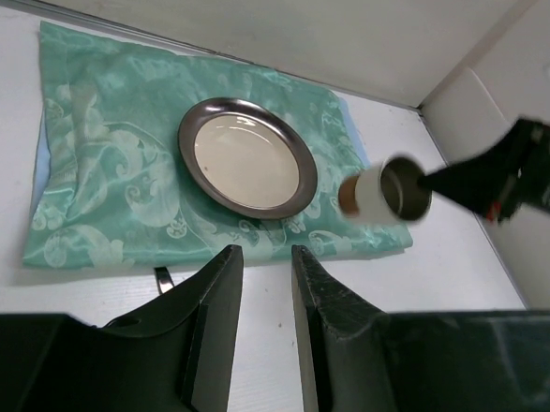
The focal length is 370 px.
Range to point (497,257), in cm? Approx. 77.8 centimetres.
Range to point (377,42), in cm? Approx. 79.2 centimetres.
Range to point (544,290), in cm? Approx. 74.6 centimetres.
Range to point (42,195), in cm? Approx. 40.0 centimetres.
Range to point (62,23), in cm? Approx. 55.2 centimetres.
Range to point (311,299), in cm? Approx. 8.8 centimetres.
